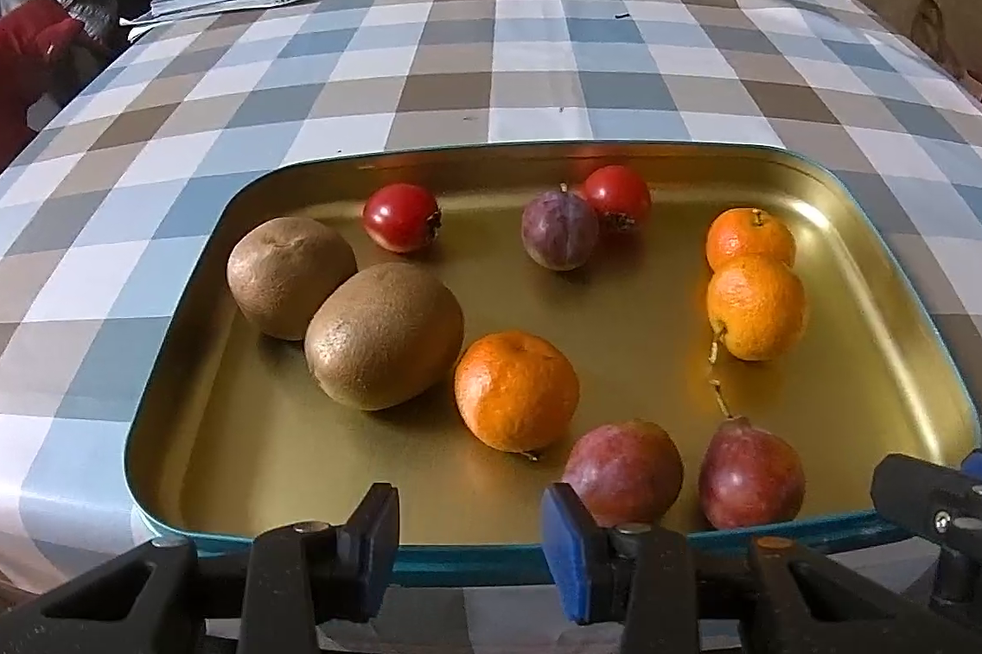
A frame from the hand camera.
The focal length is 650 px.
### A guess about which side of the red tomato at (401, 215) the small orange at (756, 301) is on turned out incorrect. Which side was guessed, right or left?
left

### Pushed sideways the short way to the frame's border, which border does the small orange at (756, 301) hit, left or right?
right

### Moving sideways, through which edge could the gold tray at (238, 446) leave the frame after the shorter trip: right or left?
left

